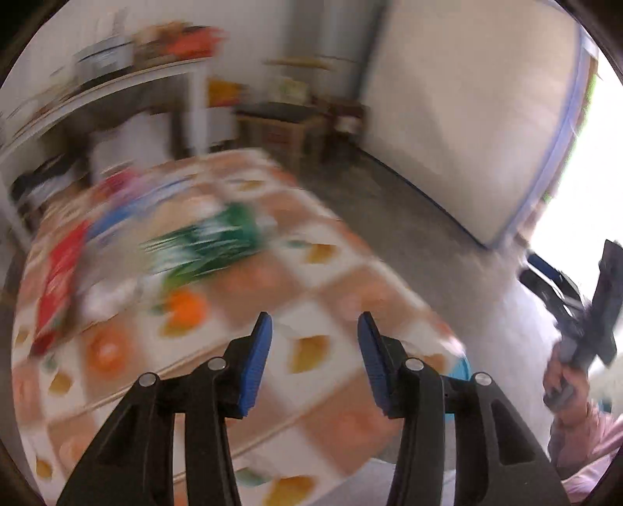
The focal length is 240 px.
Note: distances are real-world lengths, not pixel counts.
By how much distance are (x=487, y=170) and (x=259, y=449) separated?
4.947ft

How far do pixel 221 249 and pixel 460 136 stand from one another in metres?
1.481

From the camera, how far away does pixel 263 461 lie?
0.148m

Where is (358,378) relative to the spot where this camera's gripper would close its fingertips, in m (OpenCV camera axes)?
(0.046, 0.078, 0.082)

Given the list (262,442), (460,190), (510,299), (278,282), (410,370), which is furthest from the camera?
(460,190)

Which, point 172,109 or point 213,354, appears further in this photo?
point 172,109

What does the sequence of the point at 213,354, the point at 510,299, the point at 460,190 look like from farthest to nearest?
the point at 460,190 → the point at 510,299 → the point at 213,354

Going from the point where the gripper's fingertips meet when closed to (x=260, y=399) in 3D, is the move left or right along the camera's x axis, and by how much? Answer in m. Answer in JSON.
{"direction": "left", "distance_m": 0.046}

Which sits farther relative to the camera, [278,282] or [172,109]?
[172,109]

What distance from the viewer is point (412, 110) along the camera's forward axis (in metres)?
1.265

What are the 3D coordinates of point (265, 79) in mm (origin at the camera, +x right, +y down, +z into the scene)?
(-429, -1719, 1737)

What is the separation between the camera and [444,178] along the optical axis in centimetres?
127.7

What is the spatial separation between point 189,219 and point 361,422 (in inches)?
11.85

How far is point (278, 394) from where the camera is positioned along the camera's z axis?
194mm

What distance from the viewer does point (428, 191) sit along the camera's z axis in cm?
141.2

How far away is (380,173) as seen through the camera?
5.158 feet

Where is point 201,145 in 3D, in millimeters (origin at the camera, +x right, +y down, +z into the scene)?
(-471, -505, 864)

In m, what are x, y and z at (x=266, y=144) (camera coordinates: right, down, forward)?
(-0.302, -0.791, 1.443)

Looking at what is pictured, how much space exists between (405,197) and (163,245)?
1462mm

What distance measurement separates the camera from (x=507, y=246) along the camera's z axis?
50.12 inches

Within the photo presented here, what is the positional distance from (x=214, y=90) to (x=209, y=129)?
0.418 metres

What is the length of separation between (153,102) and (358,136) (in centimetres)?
162.7

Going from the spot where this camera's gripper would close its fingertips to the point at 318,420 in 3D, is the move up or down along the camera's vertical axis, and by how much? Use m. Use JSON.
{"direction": "down", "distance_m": 0.106}

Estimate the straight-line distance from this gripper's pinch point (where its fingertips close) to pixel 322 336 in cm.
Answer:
11.7

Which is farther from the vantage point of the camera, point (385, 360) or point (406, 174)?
point (406, 174)

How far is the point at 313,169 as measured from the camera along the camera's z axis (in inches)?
57.57

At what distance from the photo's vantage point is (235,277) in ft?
0.904
